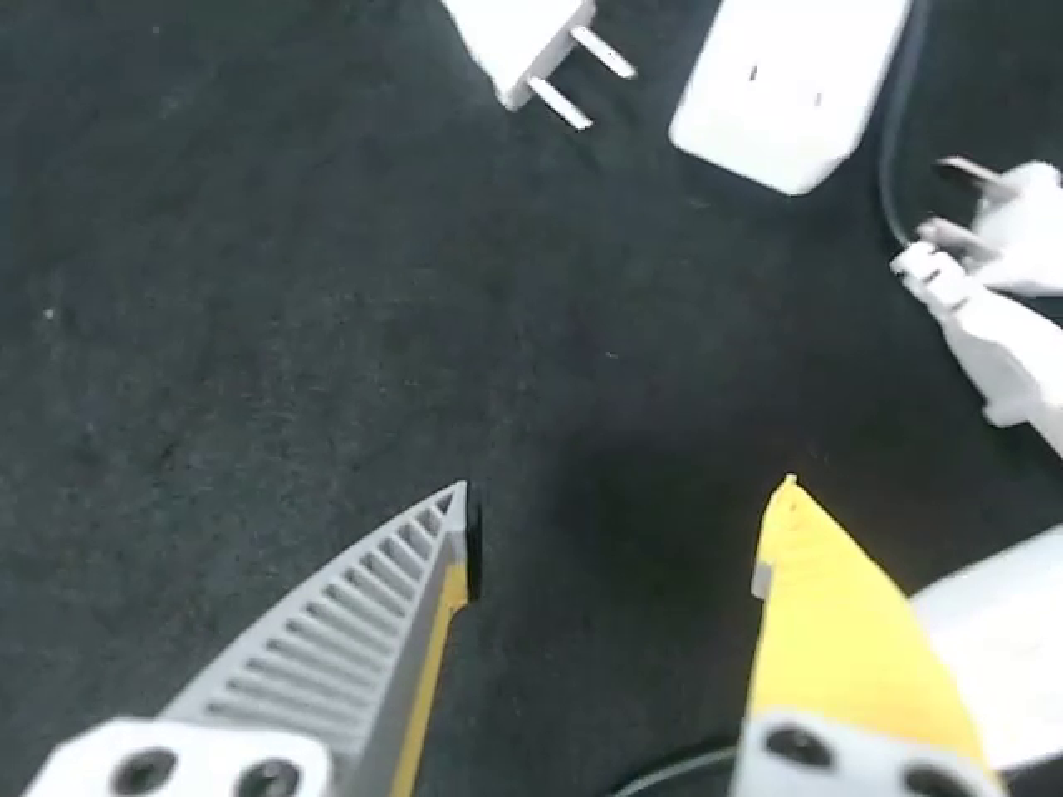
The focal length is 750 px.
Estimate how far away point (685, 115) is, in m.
0.138
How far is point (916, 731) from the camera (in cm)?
7.2
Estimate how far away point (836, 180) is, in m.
0.152
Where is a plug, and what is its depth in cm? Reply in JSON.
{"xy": [1009, 248], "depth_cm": 14.1}
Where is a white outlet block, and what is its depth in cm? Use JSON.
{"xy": [781, 95], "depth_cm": 13.1}
